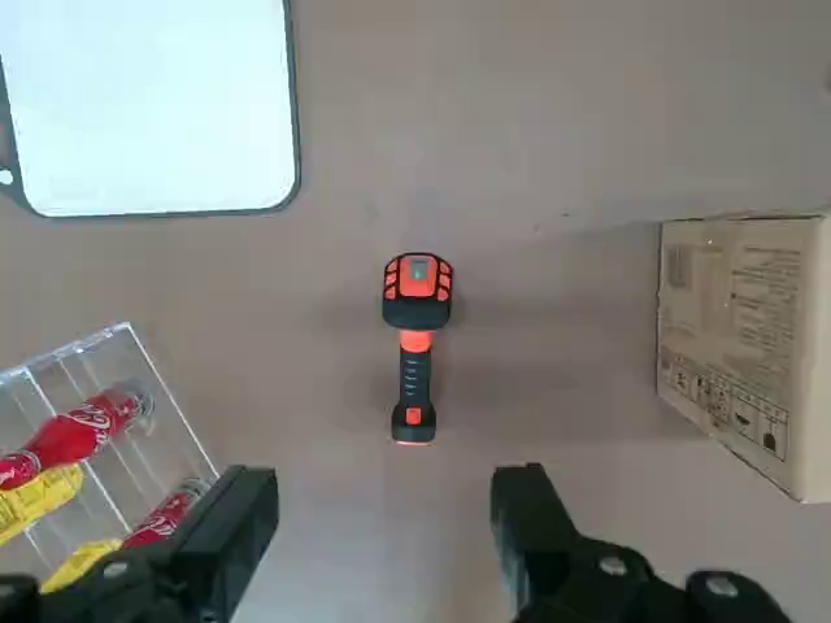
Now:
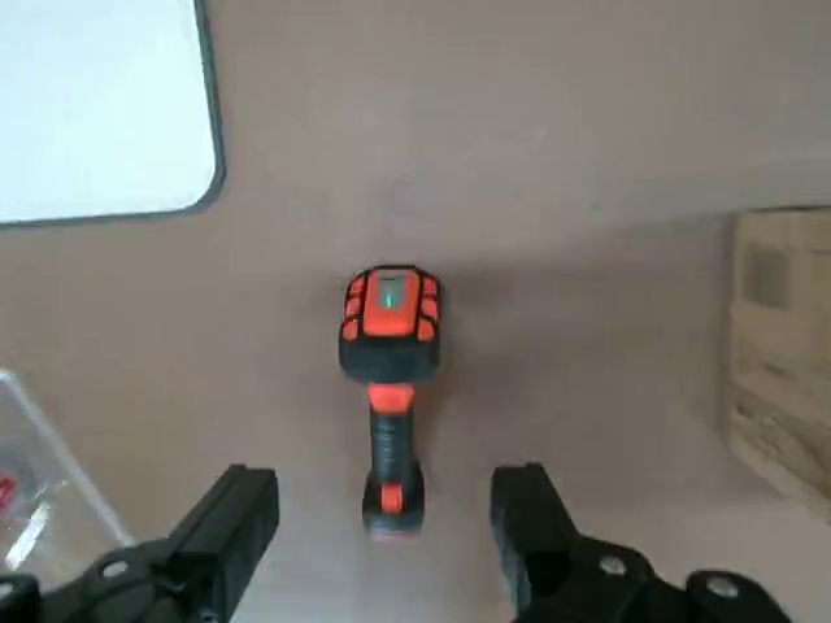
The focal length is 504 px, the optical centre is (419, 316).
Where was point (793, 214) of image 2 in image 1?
[692, 224]
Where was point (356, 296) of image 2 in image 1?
[393, 272]
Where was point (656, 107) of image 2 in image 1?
[607, 147]
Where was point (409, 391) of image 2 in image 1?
[429, 337]
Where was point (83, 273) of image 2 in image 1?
[191, 251]
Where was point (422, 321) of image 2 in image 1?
[440, 288]
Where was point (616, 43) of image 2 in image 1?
[580, 102]
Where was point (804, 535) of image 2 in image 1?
[715, 465]
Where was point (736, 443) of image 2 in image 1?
[662, 389]
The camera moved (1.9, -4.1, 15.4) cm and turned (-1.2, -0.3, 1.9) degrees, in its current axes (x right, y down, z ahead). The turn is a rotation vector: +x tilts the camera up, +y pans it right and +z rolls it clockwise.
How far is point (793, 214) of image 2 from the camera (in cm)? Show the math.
Match in image 1: (692, 224)
Lens distortion: small
Corrected for the turn = (692, 224) rotated by (1.2, 0.3, -1.9) degrees = (693, 204)
Disparity in x = 693 - 793 = -100 px
Pixels from centre = 693 - 419 = 274 px
Depth = (focal length * move right - pixels from centre * move ahead) / disparity = (504 * 1.9 - 274 * 15.4) / (-100) = (957.6 - 4219.6) / (-100) = -3262 / (-100) = 32.6 cm
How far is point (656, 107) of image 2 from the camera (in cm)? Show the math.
Match in image 1: (607, 147)
Lens distortion: small
Corrected for the turn = (607, 147) rotated by (1.2, 0.3, -1.9) degrees = (605, 129)
Disparity in x = 605 - 656 = -51 px
Pixels from centre = 605 - 419 = 186 px
Depth = (focal length * move right - pixels from centre * move ahead) / disparity = (504 * 1.9 - 186 * 15.4) / (-51) = (957.6 - 2864.4) / (-51) = -1906.8 / (-51) = 37.4 cm
